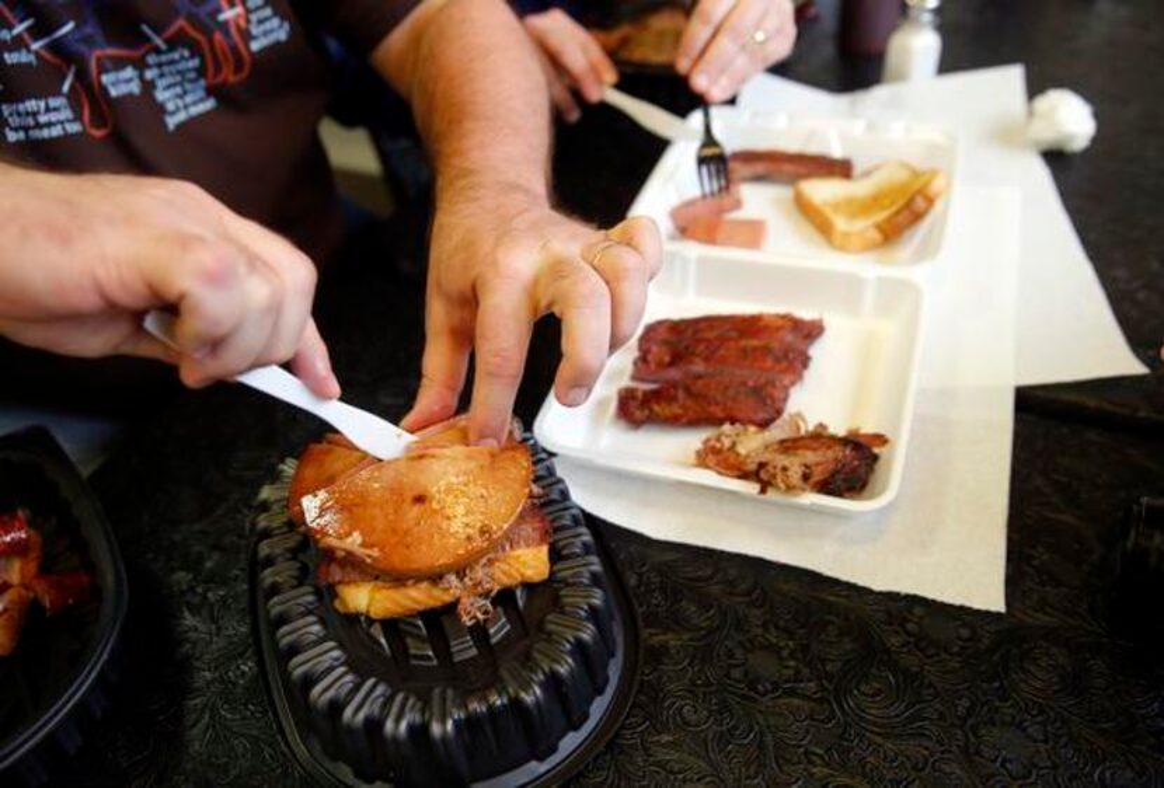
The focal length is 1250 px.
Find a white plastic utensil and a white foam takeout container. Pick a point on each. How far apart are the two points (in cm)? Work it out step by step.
White plastic utensil: pixel (305, 398), depth ≈ 56.6 cm
White foam takeout container: pixel (826, 390), depth ≈ 74.9 cm
Gap across the image ≈ 27.2 cm
Depth gap = 74.9 − 56.6 = 18.3 cm
Total distance = √(gap across the image² + depth gap²) = √(27.2² + 18.3²) = 32.8 cm
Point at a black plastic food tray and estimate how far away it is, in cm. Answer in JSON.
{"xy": [448, 666], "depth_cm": 55.3}
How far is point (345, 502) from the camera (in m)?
0.58
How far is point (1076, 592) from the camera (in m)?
0.62
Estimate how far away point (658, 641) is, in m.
0.62
